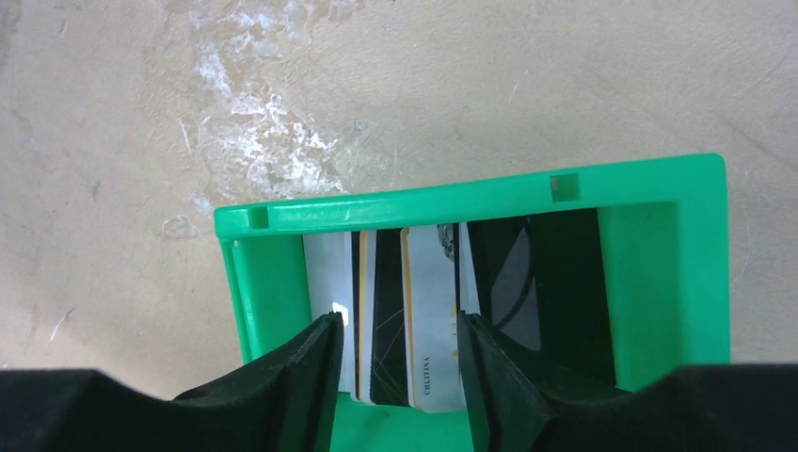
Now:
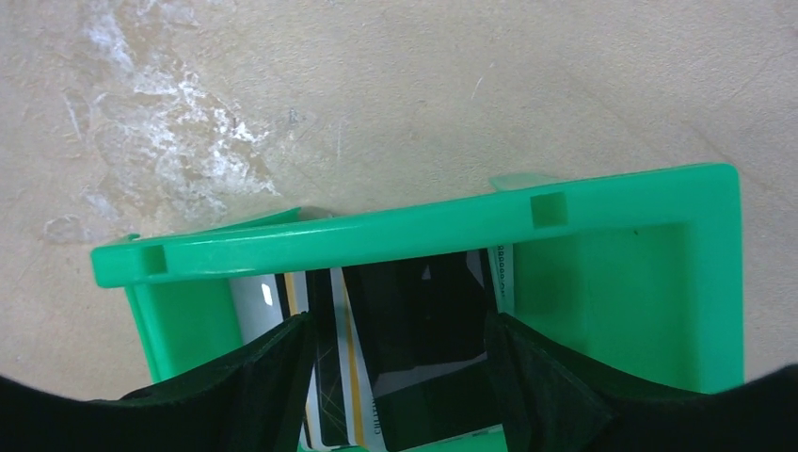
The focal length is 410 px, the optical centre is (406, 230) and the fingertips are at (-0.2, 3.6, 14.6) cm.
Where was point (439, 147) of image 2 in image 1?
[482, 145]
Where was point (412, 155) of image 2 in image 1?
[459, 154]
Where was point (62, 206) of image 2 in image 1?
[175, 208]
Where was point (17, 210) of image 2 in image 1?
[142, 212]
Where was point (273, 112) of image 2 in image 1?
[341, 123]
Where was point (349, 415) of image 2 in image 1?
[406, 377]
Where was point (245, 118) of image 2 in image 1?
[318, 129]
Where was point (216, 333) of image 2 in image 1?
[289, 296]
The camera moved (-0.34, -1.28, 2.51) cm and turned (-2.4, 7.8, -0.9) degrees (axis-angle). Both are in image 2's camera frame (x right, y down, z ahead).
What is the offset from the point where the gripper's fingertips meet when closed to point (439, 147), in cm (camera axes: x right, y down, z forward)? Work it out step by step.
In image 1: (482, 145)
Lens distortion: small
With the camera's turn undone = (482, 145) rotated by (2.4, -7.8, 0.9) degrees = (427, 129)
Disparity in y = 129 - 147 = -18 px
Pixels from centre = 129 - 230 = -101 px
Depth = (focal length × move down - pixels from centre × move ahead) / disparity = (410 × (-1.28) - (-101) × 2.51) / (-18) = (-524.8 - (-253.51)) / (-18) = -271.29 / (-18) = 15.1 cm
Right of the camera = (x - centre x) × depth / focal length = (439 - 406) × 15.1 / 410 = 1.2 cm
Down from the camera = (y - centre y) × depth / focal length = (147 - 230) × 15.1 / 410 = -3.1 cm
Offset = (right, down, depth) - fingertips = (1.2, -3.1, 15.1) - (-0.2, 3.6, 14.6) = (1.4, -6.7, 0.5) cm
Would closing now pinch that exact spot? no
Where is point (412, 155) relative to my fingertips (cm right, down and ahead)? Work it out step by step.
In image 1: (459, 154)
Lens distortion: small
With the camera's turn undone = (459, 154) rotated by (2.4, -7.8, 0.9) degrees = (404, 137)
Disparity in y = 137 - 155 = -18 px
Pixels from centre = 137 - 230 = -93 px
Depth = (focal length × move down - pixels from centre × move ahead) / disparity = (410 × (-1.28) - (-93) × 2.51) / (-18) = (-524.8 - (-233.43)) / (-18) = -291.37 / (-18) = 16.2 cm
Right of the camera = (x - centre x) × depth / focal length = (412 - 406) × 16.2 / 410 = 0.2 cm
Down from the camera = (y - centre y) × depth / focal length = (155 - 230) × 16.2 / 410 = -3.0 cm
Offset = (right, down, depth) - fingertips = (0.2, -3.0, 16.2) - (-0.2, 3.6, 14.6) = (0.4, -6.6, 1.6) cm
Would closing now pinch that exact spot? no
